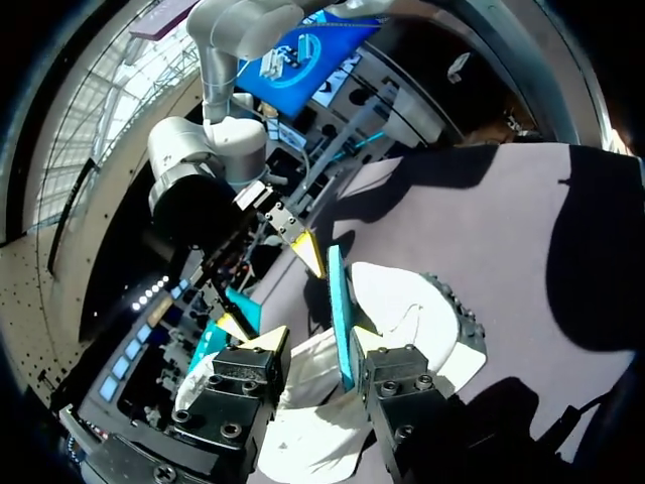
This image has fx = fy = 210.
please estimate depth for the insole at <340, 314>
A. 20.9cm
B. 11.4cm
B
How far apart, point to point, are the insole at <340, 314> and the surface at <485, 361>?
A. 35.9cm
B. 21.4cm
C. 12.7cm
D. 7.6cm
C
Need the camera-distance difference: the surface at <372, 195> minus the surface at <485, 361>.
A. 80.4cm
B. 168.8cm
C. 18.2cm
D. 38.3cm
D
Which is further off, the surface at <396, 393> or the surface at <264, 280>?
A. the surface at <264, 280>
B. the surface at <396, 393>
A
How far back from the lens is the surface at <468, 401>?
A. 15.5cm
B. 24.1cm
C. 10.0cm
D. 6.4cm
C
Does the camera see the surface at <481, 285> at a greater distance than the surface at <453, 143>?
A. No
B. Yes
A
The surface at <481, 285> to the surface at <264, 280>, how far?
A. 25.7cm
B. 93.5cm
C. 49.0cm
B
